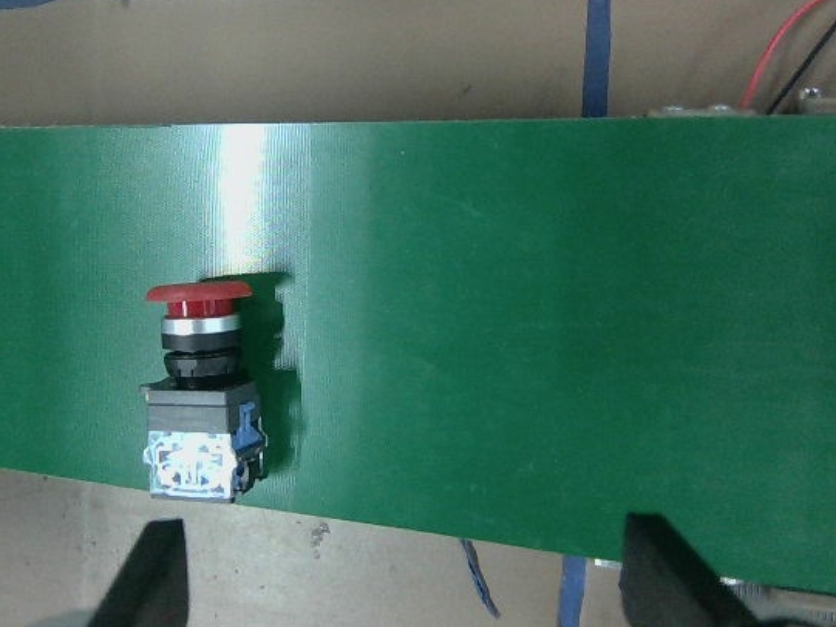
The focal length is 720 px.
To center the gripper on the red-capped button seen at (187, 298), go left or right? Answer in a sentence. The red-capped button seen at (187, 298) lies to the gripper's left.
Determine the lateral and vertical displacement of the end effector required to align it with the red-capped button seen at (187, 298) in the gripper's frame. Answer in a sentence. To center the red-capped button seen at (187, 298) on the tool axis, the gripper moves 72 millimetres left and 36 millimetres up.
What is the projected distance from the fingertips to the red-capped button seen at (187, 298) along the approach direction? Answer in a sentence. The approach-axis offset between the TCP and the red-capped button seen at (187, 298) is 115 millimetres.
